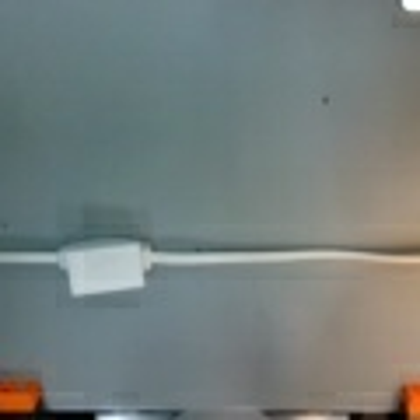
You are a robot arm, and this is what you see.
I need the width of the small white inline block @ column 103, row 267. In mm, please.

My estimate is 32 mm.

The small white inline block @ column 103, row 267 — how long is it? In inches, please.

Looks like 1.9 in.

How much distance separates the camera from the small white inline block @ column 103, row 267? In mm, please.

322 mm from the camera.

